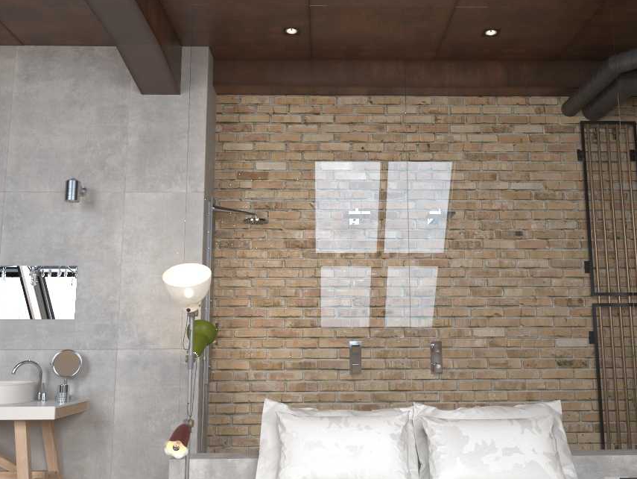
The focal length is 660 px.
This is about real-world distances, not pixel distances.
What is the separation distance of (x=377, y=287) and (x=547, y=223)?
46.0 inches

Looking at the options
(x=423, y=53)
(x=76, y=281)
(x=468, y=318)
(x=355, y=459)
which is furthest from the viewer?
(x=76, y=281)

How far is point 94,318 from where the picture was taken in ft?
15.5

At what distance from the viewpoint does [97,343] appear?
471 centimetres

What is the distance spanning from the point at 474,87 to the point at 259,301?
198cm

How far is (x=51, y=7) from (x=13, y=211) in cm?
146

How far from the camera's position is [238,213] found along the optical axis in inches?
165

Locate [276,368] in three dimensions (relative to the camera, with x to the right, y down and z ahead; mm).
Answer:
(-258, 788, 4045)

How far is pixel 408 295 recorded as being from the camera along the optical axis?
13.5ft

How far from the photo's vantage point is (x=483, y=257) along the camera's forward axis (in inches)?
163

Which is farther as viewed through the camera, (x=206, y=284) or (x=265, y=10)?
(x=265, y=10)

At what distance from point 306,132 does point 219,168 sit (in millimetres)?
605

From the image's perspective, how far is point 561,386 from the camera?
4014 millimetres

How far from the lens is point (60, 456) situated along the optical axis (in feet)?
15.1

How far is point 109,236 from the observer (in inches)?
190

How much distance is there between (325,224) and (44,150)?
88.9 inches

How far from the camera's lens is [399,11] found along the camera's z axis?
4403mm

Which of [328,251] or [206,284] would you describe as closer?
[206,284]

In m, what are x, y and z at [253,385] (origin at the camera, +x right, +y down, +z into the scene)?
(-0.39, 0.88, 4.03)

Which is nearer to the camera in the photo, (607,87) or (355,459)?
(355,459)

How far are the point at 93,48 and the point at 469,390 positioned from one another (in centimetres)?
368

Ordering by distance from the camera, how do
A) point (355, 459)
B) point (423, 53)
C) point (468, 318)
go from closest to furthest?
point (355, 459)
point (468, 318)
point (423, 53)

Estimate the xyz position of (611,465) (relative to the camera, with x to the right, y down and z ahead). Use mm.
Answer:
(1679, 1293, 3743)
